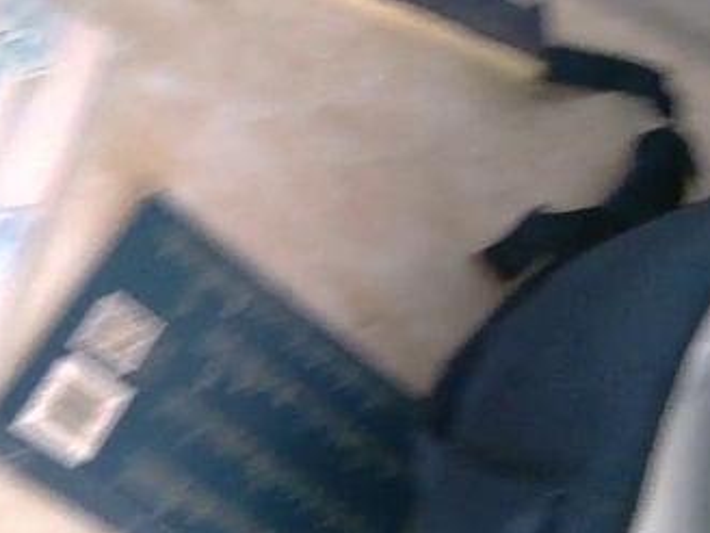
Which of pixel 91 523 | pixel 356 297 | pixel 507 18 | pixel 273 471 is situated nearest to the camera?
pixel 91 523

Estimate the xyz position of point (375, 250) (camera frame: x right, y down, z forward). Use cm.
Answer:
(1.0, -0.8, 43.5)

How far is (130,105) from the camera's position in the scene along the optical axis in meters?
0.383

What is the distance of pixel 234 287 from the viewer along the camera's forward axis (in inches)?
14.75

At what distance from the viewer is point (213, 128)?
1.323 ft

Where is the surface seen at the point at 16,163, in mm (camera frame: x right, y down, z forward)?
(-139, -42, 346)

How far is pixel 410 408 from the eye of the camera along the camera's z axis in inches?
16.25

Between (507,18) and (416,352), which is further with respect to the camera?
(507,18)

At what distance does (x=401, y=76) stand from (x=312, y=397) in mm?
192

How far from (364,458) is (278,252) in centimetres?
10.4

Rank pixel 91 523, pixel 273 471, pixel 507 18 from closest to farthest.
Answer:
pixel 91 523 → pixel 273 471 → pixel 507 18

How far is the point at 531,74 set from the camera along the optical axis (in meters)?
0.523

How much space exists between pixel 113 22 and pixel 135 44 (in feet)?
0.043

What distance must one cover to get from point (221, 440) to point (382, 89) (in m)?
0.214

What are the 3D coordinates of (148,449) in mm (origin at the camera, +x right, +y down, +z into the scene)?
(-83, 74, 336)

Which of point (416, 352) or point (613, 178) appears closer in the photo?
point (416, 352)

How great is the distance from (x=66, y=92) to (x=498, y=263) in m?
0.237

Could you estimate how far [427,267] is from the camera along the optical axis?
450 mm

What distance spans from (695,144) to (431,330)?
11.32 inches

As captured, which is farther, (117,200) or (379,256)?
(379,256)

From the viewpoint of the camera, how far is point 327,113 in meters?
0.442

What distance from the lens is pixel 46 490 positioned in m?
0.314

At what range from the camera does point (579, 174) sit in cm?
53.4
